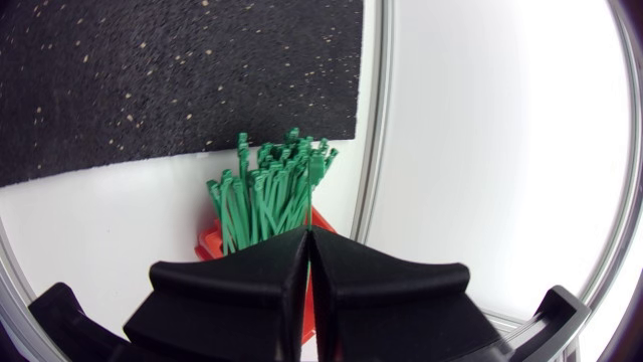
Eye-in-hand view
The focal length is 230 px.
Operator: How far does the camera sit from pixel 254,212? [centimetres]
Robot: 22 cm
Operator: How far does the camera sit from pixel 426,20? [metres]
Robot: 0.42 m
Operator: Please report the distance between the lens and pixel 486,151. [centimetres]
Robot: 39 cm
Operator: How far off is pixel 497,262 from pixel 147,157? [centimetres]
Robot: 68 cm
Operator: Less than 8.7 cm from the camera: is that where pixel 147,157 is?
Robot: no
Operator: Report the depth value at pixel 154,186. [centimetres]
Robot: 20 cm
